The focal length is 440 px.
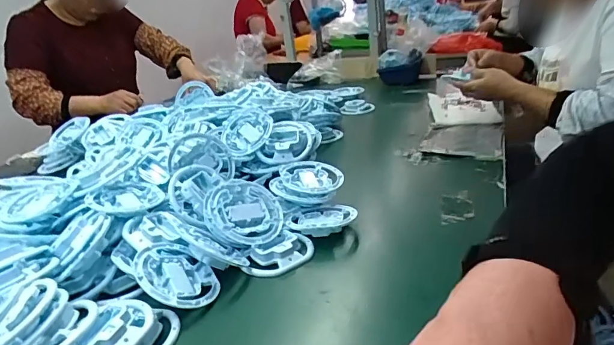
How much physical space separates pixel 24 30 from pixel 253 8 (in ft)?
4.212

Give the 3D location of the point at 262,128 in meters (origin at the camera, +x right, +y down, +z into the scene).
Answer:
(-0.082, -0.082, 0.815)

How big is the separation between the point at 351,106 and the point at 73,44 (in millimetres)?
1023

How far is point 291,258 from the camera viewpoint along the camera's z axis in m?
0.591

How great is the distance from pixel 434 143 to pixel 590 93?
0.280m

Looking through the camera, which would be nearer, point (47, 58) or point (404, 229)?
point (404, 229)

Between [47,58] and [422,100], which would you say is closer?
[422,100]

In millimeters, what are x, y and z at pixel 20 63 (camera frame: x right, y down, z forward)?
(-971, -370, 1495)

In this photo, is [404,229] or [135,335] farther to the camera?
[404,229]

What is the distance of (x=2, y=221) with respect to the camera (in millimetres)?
623

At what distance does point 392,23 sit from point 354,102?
65.4 centimetres

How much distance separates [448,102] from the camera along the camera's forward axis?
1.121 m

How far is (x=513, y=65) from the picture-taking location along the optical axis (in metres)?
1.101

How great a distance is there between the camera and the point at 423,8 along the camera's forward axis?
2.168 meters

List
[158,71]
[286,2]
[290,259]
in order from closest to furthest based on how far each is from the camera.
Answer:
[290,259]
[158,71]
[286,2]

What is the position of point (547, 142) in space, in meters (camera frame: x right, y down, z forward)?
(0.535, -0.067, 0.980)

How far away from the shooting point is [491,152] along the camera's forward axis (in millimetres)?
842

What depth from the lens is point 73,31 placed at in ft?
5.026

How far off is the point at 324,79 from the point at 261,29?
1117mm

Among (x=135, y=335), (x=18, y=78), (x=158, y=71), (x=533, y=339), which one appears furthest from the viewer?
(x=158, y=71)

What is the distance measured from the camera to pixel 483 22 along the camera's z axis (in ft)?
6.996

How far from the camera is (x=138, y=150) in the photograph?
0.958m

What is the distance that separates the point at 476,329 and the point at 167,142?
2.181ft
